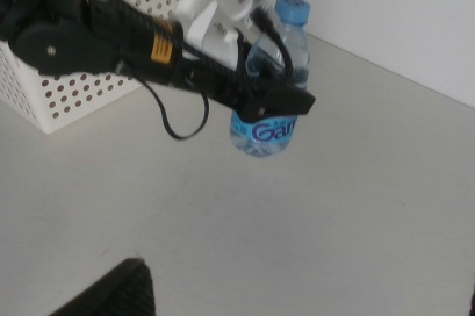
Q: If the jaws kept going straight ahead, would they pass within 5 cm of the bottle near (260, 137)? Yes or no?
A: no
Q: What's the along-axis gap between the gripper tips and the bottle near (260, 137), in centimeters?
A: About 38.0 cm, forward only.
